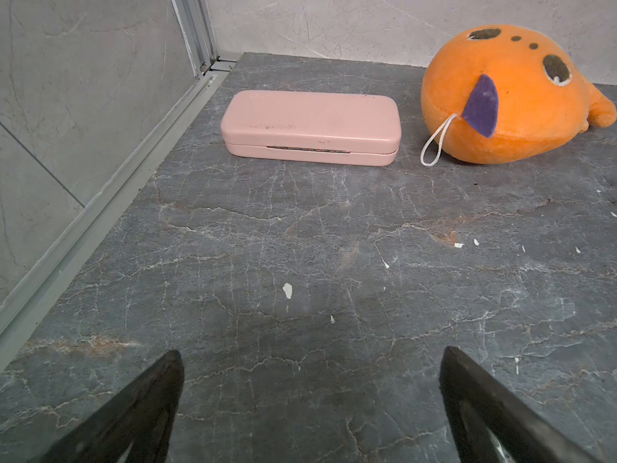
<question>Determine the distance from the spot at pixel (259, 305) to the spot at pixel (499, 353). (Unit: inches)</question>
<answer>About 5.7 inches.</answer>
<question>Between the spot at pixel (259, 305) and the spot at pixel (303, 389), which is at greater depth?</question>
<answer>It's the spot at pixel (259, 305).</answer>
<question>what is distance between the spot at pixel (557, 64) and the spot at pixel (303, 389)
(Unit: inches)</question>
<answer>Around 9.9 inches.</answer>
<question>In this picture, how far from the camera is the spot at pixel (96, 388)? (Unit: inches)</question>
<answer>Close to 5.7 inches.</answer>
